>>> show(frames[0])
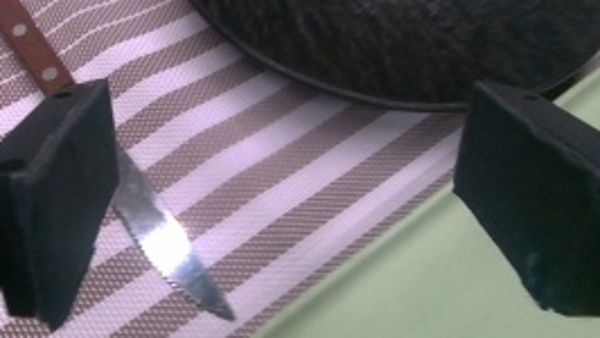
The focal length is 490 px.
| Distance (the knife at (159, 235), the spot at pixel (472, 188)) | 11 centimeters |
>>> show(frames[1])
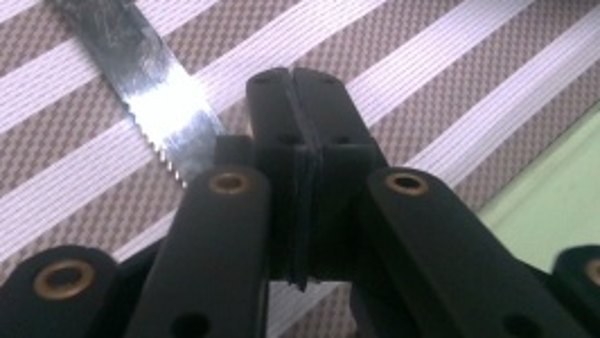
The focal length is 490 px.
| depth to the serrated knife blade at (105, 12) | 11 centimeters |
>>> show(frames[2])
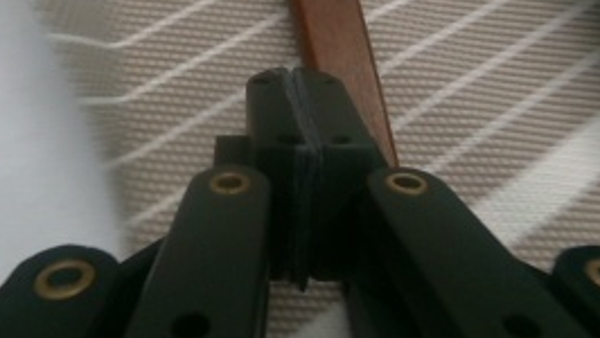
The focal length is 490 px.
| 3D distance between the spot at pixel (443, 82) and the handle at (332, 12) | 3 centimeters |
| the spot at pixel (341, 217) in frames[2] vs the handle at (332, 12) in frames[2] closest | the spot at pixel (341, 217) in frames[2] |
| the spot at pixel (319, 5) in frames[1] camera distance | 12 centimeters |
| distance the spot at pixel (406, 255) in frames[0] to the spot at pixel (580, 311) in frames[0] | 9 centimeters |
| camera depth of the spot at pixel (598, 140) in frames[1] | 12 centimeters |
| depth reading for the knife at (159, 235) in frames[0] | 17 centimeters |
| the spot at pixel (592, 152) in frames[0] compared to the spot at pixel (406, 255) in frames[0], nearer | the spot at pixel (592, 152) in frames[0] |
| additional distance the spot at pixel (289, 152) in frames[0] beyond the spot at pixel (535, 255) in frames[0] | 10 centimeters |
